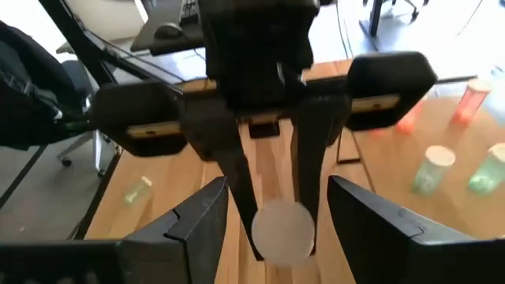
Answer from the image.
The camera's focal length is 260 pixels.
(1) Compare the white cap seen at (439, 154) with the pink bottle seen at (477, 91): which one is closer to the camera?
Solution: The white cap.
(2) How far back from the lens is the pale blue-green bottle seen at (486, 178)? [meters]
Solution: 0.281 m.
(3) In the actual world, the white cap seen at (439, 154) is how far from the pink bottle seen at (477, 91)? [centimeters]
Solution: 13.6 cm.
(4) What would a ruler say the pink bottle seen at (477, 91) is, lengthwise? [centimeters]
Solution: 6.1 cm.
